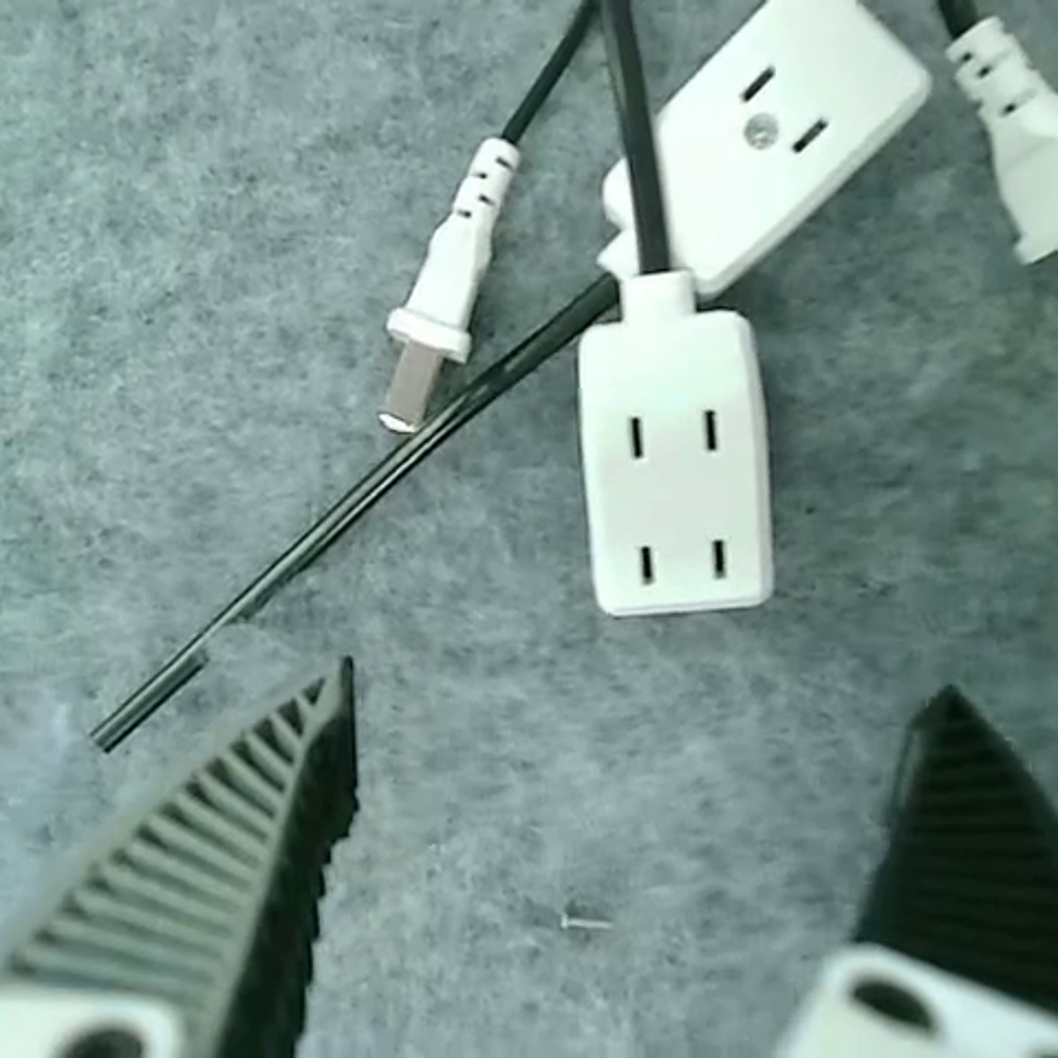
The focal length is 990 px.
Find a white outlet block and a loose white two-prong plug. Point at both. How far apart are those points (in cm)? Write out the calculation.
White outlet block: at (673, 463), depth ≈ 16.2 cm
Loose white two-prong plug: at (435, 307), depth ≈ 17.5 cm
Difference across the image ≈ 4.8 cm
Depth difference = 17.5 − 16.2 = 1.3 cm
Distance = √(difference across the image² + depth difference²) = √(4.8² + 1.3²) = 5.0 cm
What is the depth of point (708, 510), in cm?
16.2
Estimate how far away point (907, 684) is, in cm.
18.4
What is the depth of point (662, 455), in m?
0.162
